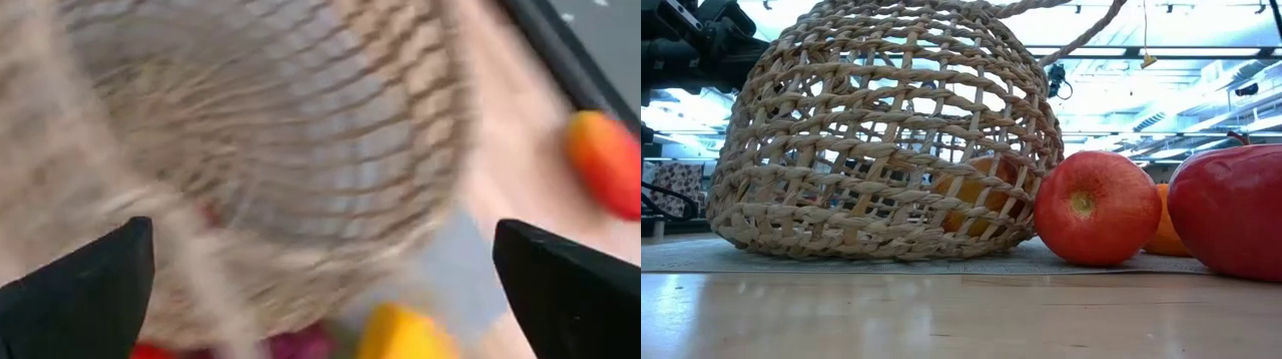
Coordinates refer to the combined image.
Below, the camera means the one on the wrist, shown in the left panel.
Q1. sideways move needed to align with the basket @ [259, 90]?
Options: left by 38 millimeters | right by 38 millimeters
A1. left by 38 millimeters

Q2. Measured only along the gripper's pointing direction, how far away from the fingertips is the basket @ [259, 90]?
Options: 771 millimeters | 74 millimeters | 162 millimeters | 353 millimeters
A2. 353 millimeters

